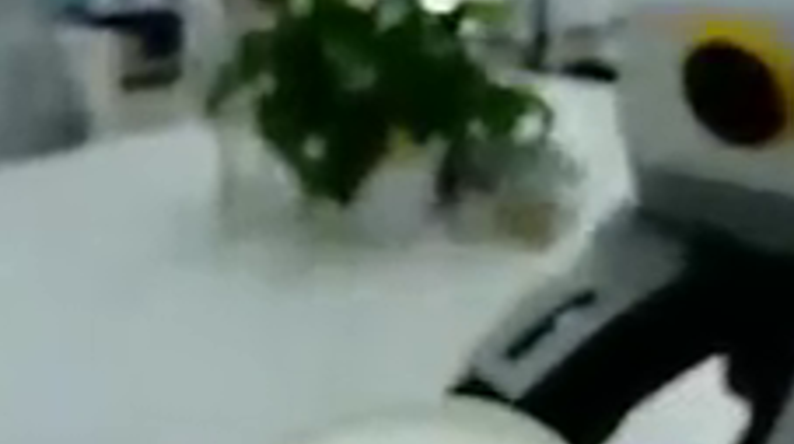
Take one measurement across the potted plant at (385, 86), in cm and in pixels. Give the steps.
Real size ≈ 26.8 cm
Edge pixels: (295, 181), (462, 7)
Size in pixels = √((462 − 295)² + (181 − 7)²) = 241 px
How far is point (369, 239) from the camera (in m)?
0.853
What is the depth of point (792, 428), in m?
0.116
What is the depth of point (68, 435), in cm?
47.0
